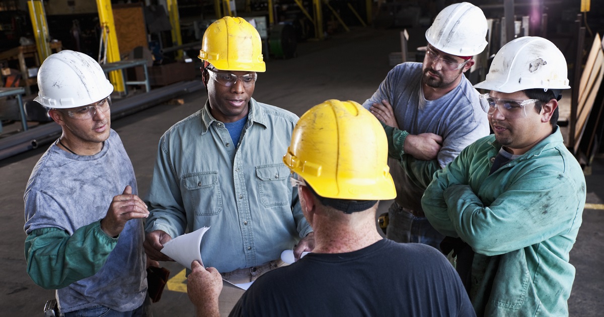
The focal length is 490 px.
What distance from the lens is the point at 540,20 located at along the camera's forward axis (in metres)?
8.36

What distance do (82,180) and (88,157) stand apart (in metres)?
0.11

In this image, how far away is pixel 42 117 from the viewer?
358 inches

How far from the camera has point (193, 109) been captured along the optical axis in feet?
33.8

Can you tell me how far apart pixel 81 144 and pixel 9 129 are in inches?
332

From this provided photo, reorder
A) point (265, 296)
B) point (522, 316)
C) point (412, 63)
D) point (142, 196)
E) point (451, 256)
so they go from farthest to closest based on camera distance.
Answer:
point (142, 196) → point (412, 63) → point (451, 256) → point (522, 316) → point (265, 296)

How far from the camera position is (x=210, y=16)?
1880cm

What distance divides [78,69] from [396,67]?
1787 millimetres

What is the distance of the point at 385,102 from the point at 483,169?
3.02 feet

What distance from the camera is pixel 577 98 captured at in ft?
20.0

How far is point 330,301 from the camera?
1323 mm

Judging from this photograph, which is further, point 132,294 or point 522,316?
point 132,294

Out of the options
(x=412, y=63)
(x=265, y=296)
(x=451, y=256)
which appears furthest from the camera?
(x=412, y=63)

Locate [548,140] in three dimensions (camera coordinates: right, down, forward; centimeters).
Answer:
(99, -7, 199)

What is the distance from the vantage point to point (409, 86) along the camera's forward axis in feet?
9.56

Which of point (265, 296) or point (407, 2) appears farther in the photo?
point (407, 2)

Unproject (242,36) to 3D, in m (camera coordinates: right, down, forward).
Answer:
(-0.28, -0.58, 2.34)

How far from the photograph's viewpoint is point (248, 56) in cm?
236

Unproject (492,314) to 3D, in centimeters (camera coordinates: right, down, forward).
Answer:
(78, 64, 202)

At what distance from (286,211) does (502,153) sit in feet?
3.32

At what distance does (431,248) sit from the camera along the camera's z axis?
4.81 ft

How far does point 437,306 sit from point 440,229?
93 cm

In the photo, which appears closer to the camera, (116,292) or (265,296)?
(265,296)
